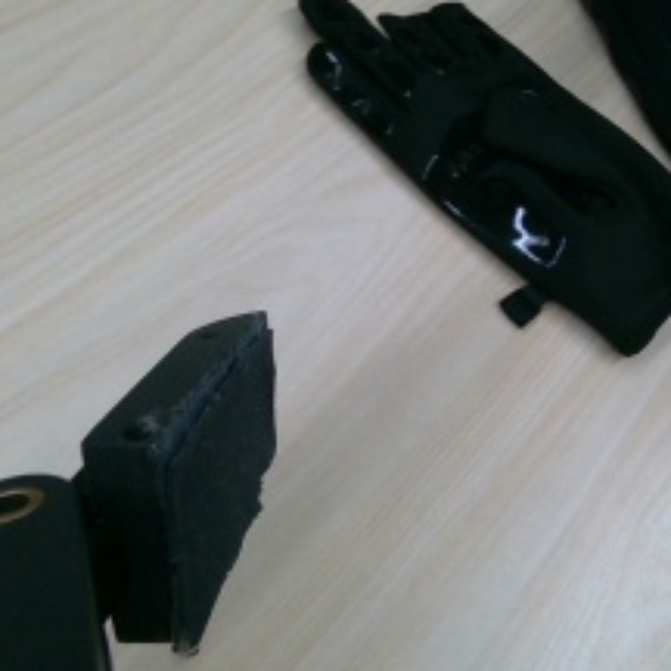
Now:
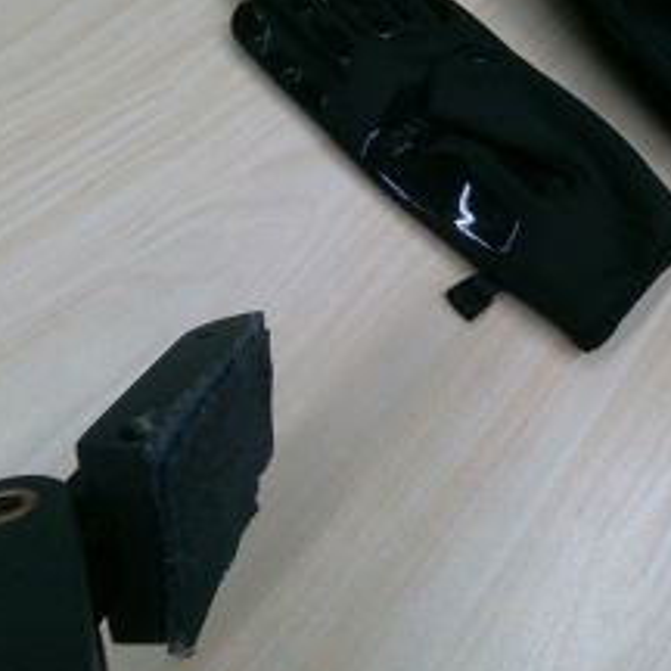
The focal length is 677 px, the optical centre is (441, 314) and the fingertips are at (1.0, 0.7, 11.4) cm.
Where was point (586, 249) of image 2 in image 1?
[626, 263]
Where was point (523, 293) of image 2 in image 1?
[569, 303]
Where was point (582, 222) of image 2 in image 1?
[622, 239]
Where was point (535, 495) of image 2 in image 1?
[582, 484]
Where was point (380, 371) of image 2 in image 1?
[442, 371]
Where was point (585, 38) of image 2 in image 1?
[618, 74]
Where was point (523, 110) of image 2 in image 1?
[568, 137]
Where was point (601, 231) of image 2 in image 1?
[639, 247]
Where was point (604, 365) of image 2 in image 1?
[643, 368]
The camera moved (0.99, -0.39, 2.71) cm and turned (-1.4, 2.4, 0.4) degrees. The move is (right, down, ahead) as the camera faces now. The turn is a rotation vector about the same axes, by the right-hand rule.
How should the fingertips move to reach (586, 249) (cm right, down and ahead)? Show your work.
Match in image 1: (626, 263)
Lens distortion: small
With the camera's turn undone = (626, 263) rotated by (1.4, -2.4, -0.4) degrees = (596, 246)
Disparity in x = 596 − 586 = 10 px
Pixels from centre = 596 − 441 = 155 px
Depth = (focal length × move right − pixels from centre × move ahead) ÷ disparity = (677 × 0.99 − 155 × 2.71) ÷ 10 = (670.23 − 420.05) ÷ 10 = 250.18 ÷ 10 = 25.0 cm
Right of the camera = (x − centre x) × depth ÷ focal length = (586 − 441) × 25.0 ÷ 677 = 5.4 cm
Down from the camera = (y − centre y) × depth ÷ focal length = (249 − 314) × 25.0 ÷ 677 = -2.4 cm
From the fingertips = (right, down, depth) − fingertips = (5.4, -2.4, 25.0) − (1.0, 0.7, 11.4) = (4.4, -3.1, 13.6) cm
Would closing now pinch that exact spot? no
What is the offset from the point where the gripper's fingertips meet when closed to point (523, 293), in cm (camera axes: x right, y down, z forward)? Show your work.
Match in image 1: (569, 303)
Lens distortion: small
With the camera's turn undone = (569, 303) rotated by (1.4, -2.4, -0.4) degrees = (540, 286)
Disparity in x = 540 − 523 = 17 px
Pixels from centre = 540 − 441 = 99 px
Depth = (focal length × move right − pixels from centre × move ahead) ÷ disparity = (677 × 0.99 − 99 × 2.71) ÷ 17 = (670.23 − 268.29) ÷ 17 = 401.94 ÷ 17 = 23.6 cm
Right of the camera = (x − centre x) × depth ÷ focal length = (523 − 441) × 23.6 ÷ 677 = 2.9 cm
Down from the camera = (y − centre y) × depth ÷ focal length = (293 − 314) × 23.6 ÷ 677 = -0.7 cm
From the fingertips = (right, down, depth) − fingertips = (2.9, -0.7, 23.6) − (1.0, 0.7, 11.4) = (1.9, -1.4, 12.2) cm
Would closing now pinch that exact spot? no
